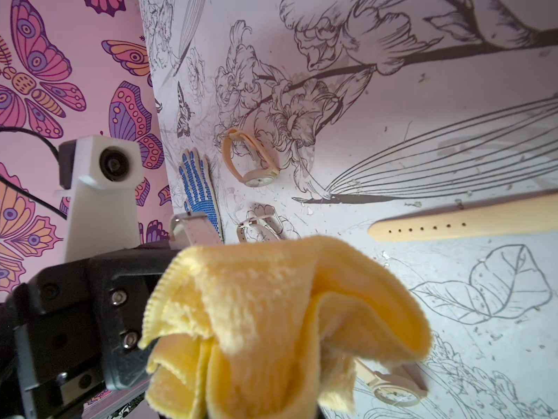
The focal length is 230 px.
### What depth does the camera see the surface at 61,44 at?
40.5 centimetres

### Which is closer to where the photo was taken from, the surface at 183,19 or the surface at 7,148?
the surface at 183,19

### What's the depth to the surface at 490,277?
13.7 centimetres

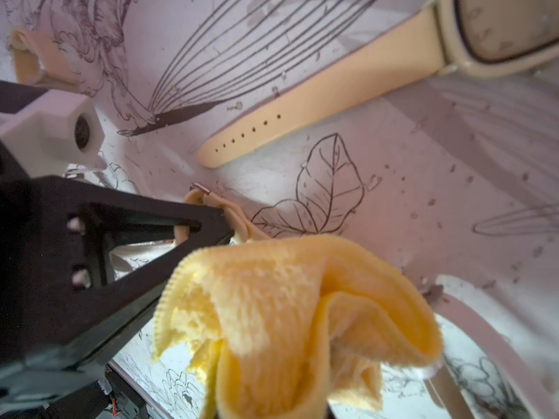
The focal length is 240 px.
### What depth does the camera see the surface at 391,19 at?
7.4 centimetres

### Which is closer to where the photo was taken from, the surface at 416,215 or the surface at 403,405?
the surface at 416,215

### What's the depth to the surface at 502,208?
7.7 centimetres

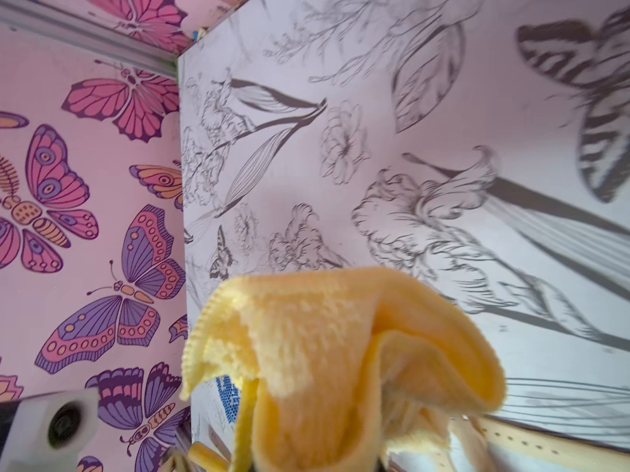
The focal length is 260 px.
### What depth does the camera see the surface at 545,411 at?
15.4 centimetres

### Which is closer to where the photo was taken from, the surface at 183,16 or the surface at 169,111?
the surface at 183,16

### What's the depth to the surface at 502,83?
15.4 centimetres

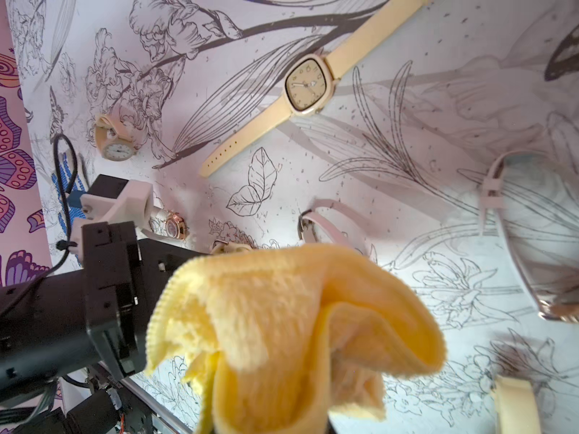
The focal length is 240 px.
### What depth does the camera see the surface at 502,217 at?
13.9 centimetres

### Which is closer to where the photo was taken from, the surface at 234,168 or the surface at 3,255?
the surface at 234,168

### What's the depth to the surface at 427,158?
15.2 centimetres

